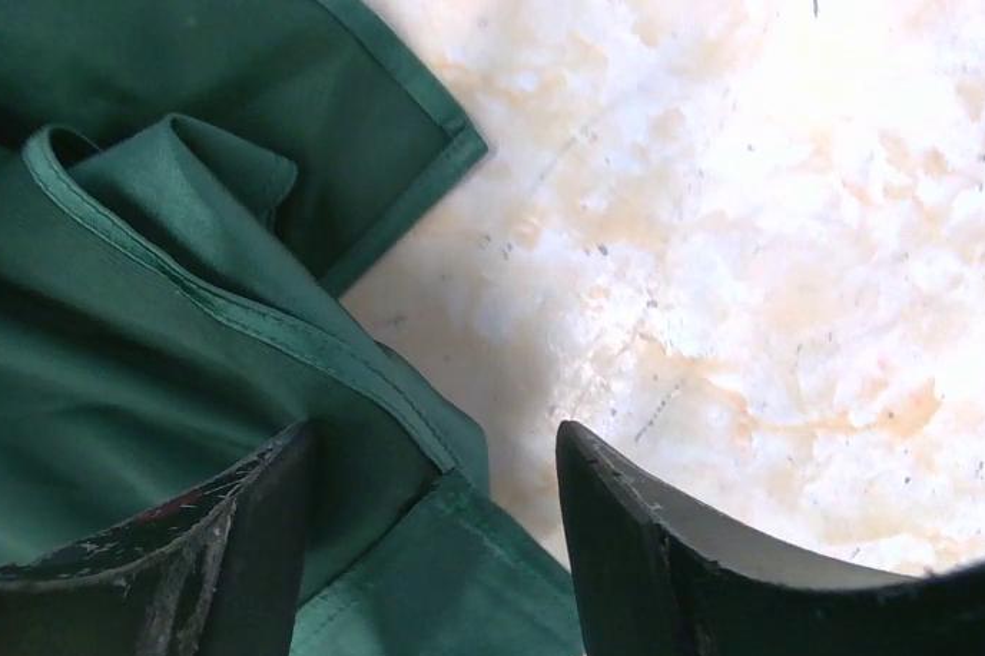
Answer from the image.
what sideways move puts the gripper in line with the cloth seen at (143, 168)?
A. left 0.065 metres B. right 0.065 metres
A. left 0.065 metres
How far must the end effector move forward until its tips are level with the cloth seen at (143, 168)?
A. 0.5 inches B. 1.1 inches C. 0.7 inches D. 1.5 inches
D. 1.5 inches
